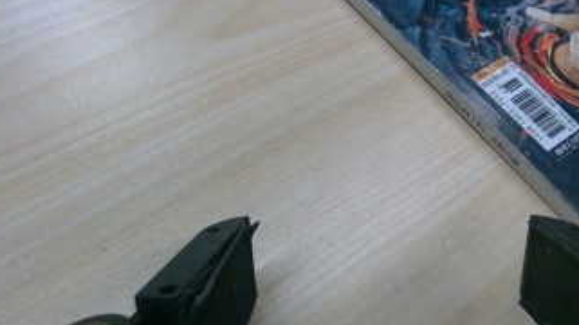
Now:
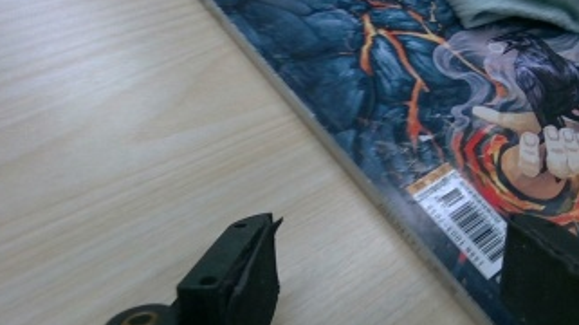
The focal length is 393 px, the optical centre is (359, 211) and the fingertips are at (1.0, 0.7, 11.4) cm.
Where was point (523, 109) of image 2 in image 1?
[573, 10]
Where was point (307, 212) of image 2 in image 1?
[380, 99]
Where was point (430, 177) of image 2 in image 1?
[491, 68]
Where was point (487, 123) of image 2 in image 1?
[540, 23]
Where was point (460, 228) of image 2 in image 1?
[521, 110]
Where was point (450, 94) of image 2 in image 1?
out of view
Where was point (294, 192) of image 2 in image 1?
[365, 83]
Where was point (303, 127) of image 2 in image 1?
[369, 27]
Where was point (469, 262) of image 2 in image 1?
[531, 137]
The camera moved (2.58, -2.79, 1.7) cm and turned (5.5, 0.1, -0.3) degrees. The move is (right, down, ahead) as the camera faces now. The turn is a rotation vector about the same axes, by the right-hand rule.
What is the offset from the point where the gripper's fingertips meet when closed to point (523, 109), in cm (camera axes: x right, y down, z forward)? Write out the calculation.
Same point in image 1: (573, 10)
Lens distortion: small
With the camera's turn undone = (573, 10) rotated by (-5.5, -0.1, 0.3) degrees = (564, 57)
Shift in y = 57 − 109 = -52 px
Pixels from centre = 57 − 211 = -154 px
Depth = (focal length × move down − pixels from centre × move ahead) ÷ shift = (393 × (-2.79) − (-154) × 1.7) ÷ (-52) = (-1096.47 − (-261.8)) ÷ (-52) = -834.67 ÷ (-52) = 16.1 cm
Right of the camera = (x − centre x) × depth ÷ focal length = (523 − 359) × 16.1 ÷ 393 = 6.7 cm
Down from the camera = (y − centre y) × depth ÷ focal length = (109 − 211) × 16.1 ÷ 393 = -4.2 cm
From the fingertips = (right, down, depth) − fingertips = (6.7, -4.2, 16.1) − (1.0, 0.7, 11.4) = (5.7, -4.9, 4.7) cm
Between the fingers? no
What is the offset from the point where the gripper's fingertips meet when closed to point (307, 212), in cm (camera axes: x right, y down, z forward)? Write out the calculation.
Same point in image 1: (380, 99)
Lens distortion: small
With the camera's turn undone = (380, 99) rotated by (-5.5, -0.1, 0.3) degrees = (379, 139)
Shift in y = 139 − 212 = -73 px
Pixels from centre = 139 − 211 = -72 px
Depth = (focal length × move down − pixels from centre × move ahead) ÷ shift = (393 × (-2.79) − (-72) × 1.7) ÷ (-73) = (-1096.47 − (-122.4)) ÷ (-73) = -974.07 ÷ (-73) = 13.3 cm
Right of the camera = (x − centre x) × depth ÷ focal length = (307 − 359) × 13.3 ÷ 393 = -1.8 cm
Down from the camera = (y − centre y) × depth ÷ focal length = (212 − 211) × 13.3 ÷ 393 = 0.0 cm
From the fingertips = (right, down, depth) − fingertips = (-1.8, 0.0, 13.3) − (1.0, 0.7, 11.4) = (-2.8, -0.7, 1.9) cm
Between the fingers? no
